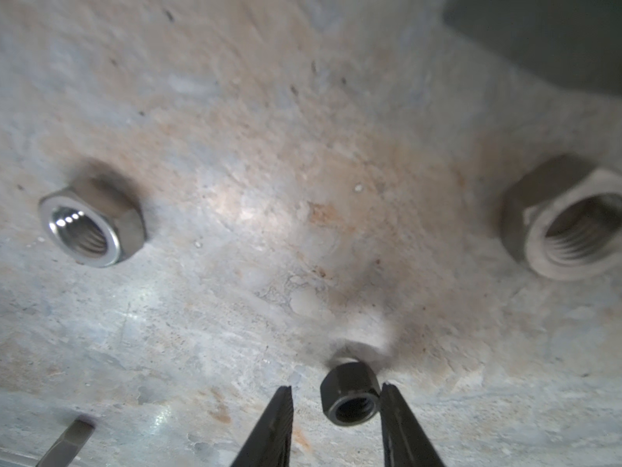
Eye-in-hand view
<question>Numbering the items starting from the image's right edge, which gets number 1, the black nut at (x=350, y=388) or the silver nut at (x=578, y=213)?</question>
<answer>the silver nut</answer>
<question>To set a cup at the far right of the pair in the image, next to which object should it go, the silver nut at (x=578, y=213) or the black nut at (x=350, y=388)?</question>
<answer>the silver nut</answer>
